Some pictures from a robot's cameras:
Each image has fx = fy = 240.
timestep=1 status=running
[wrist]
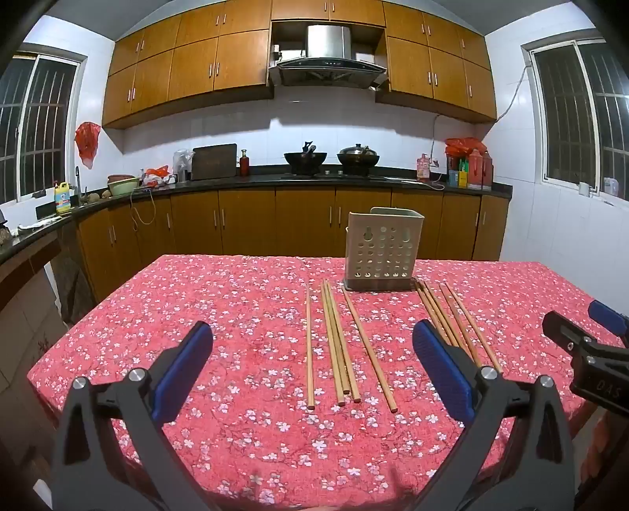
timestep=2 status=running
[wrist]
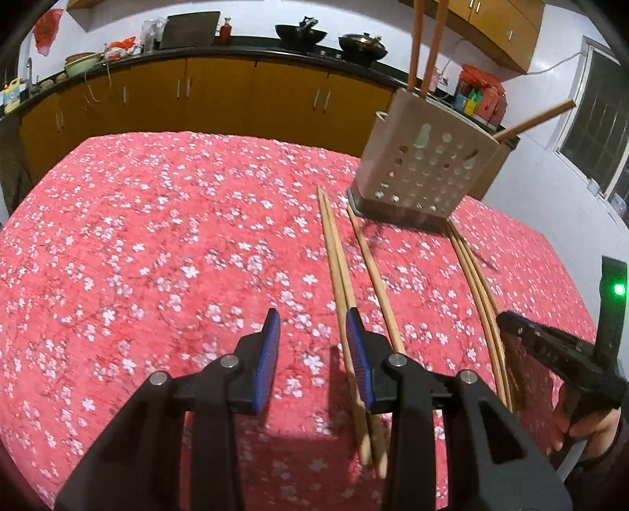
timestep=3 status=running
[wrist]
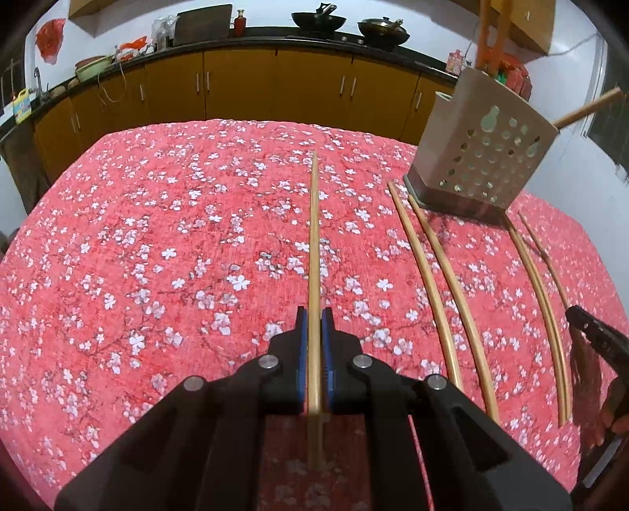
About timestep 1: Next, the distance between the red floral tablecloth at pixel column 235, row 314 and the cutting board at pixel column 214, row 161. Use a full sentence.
In the real scene, the red floral tablecloth at pixel column 235, row 314 and the cutting board at pixel column 214, row 161 are separated by 1.87 m, point to point.

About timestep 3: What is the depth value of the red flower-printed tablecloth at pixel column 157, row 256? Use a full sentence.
The depth at the red flower-printed tablecloth at pixel column 157, row 256 is 0.14 m.

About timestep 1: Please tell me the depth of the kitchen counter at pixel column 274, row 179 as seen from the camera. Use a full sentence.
By my estimate, the kitchen counter at pixel column 274, row 179 is 1.53 m from the camera.

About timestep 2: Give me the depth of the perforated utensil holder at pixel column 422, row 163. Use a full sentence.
Looking through the camera, the perforated utensil holder at pixel column 422, row 163 is about 0.21 m away.

